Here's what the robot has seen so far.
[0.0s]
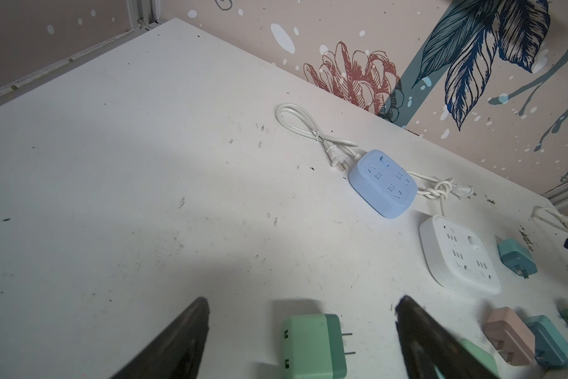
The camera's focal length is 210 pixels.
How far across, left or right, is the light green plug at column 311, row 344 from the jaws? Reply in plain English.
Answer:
It's 0.9 cm right.
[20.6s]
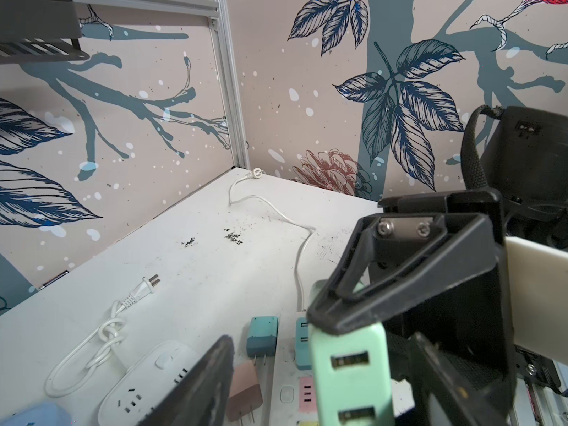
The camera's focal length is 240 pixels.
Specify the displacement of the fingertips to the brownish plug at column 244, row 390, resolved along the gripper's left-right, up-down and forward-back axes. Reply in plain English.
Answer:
The fingertips need to go 8.8 cm left, 22.3 cm down and 10.3 cm forward.
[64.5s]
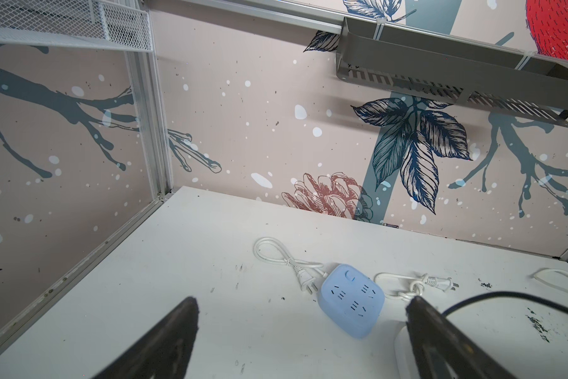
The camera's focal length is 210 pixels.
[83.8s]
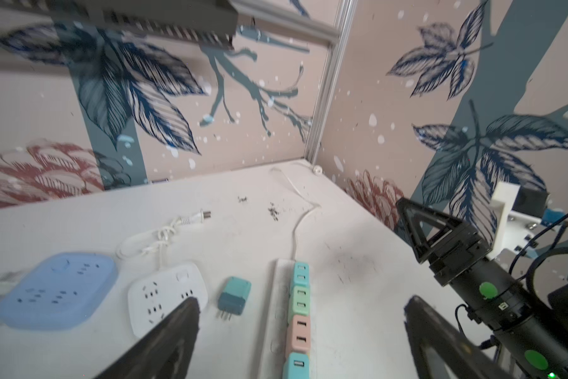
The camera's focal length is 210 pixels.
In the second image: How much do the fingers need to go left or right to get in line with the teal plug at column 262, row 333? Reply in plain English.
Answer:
Looks like 7.7 cm left.
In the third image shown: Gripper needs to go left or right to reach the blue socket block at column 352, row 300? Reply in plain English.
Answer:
Right.
